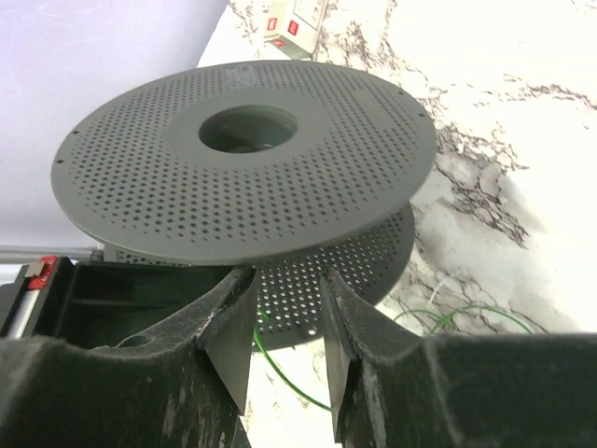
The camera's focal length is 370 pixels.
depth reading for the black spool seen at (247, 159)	173 millimeters
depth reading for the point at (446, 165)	306 millimeters
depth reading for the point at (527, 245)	259 millimeters
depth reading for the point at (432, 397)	31 millimeters
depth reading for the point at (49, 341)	34 millimeters
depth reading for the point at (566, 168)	247 millimeters
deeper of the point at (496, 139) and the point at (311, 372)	the point at (311, 372)
